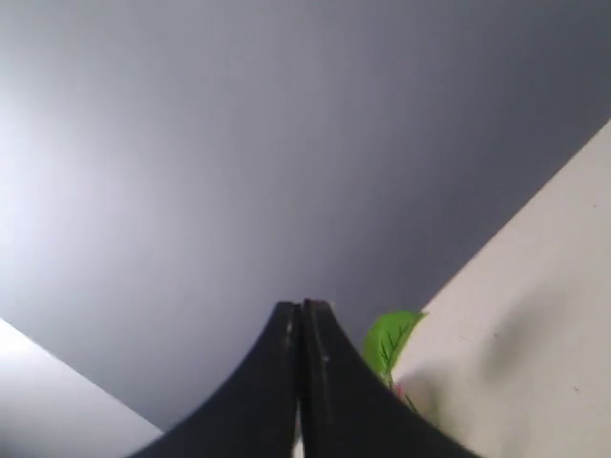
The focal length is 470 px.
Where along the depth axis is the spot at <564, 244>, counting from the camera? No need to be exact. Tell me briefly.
517 millimetres or so.

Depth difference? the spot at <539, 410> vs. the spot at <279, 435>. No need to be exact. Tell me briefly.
Just about 337 millimetres.

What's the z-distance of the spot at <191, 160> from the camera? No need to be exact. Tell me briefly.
That's 919 millimetres.

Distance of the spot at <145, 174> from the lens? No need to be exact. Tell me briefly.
I'd estimate 940 millimetres.

